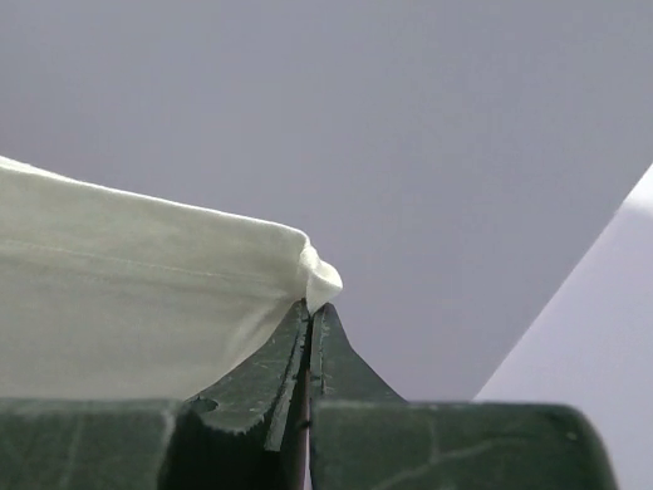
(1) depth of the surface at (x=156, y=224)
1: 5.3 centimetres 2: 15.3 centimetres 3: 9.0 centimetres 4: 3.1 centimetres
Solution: 2
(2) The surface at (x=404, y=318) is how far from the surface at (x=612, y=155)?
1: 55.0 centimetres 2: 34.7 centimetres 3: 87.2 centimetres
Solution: 2
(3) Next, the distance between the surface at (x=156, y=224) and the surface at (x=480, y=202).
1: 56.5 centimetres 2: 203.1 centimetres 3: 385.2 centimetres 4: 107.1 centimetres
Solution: 1
